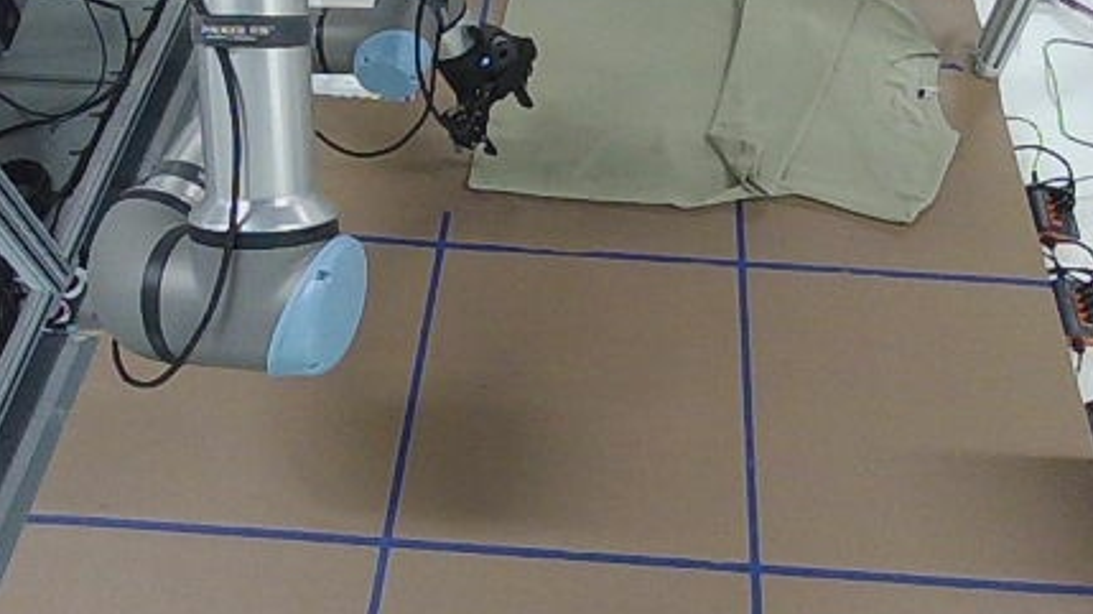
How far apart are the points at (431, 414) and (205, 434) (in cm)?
26.2
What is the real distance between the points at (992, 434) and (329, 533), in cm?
76.4
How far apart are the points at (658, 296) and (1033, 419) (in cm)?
46.5
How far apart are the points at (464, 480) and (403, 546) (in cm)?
9.8
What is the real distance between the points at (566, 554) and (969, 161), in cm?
80.6
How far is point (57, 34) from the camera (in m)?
2.54
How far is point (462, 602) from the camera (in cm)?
98.2
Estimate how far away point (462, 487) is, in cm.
105.6
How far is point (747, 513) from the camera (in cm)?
104.1
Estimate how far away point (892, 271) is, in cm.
122.6
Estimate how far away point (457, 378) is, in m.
1.14
